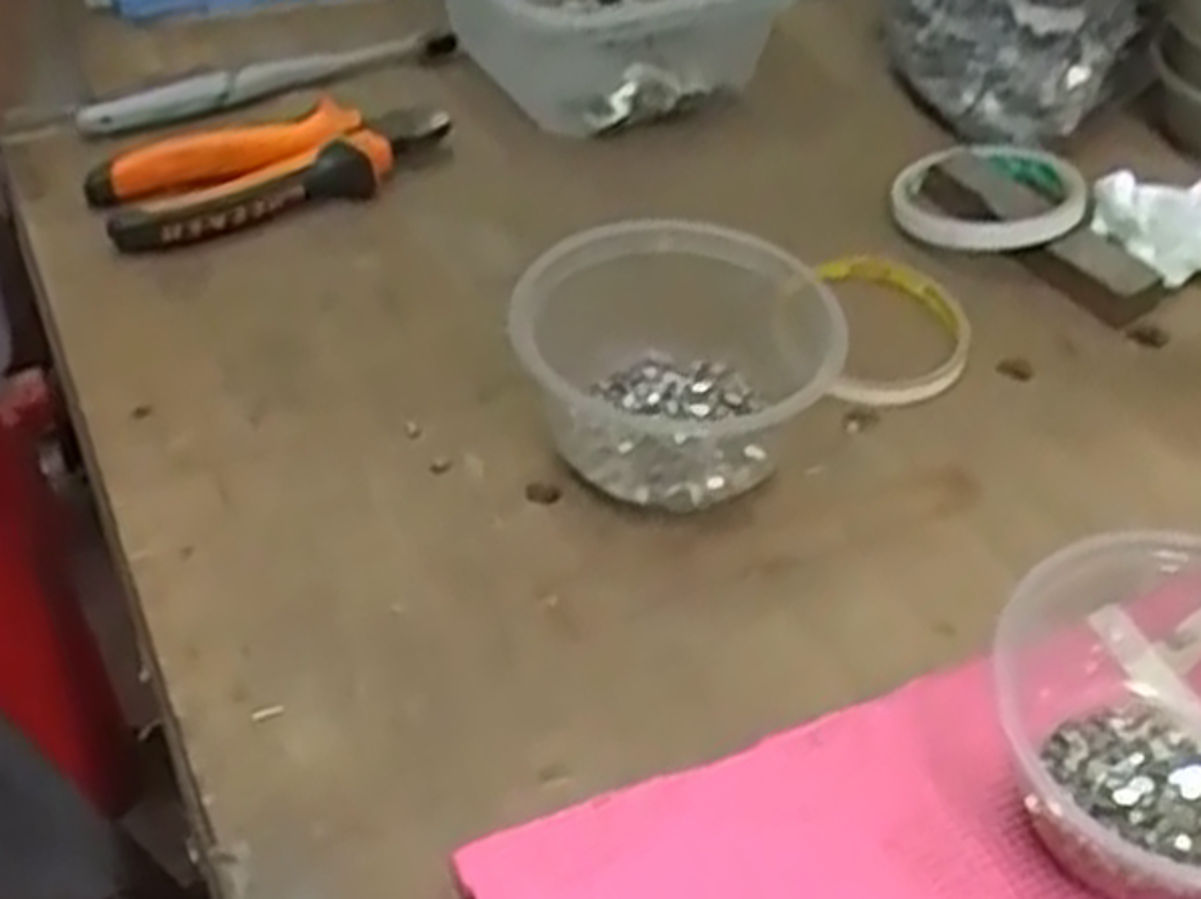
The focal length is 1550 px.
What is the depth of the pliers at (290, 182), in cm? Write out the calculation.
Edges: (99, 206), (452, 118)
True span across the line of sight: about 15.6 cm
Span in the image = sqrt((452 - 99)^2 + (206 - 118)^2) = 364 px
Depth = focal length * true span / span in the image = 1550 * 15.6 / 364 = 66.4 cm
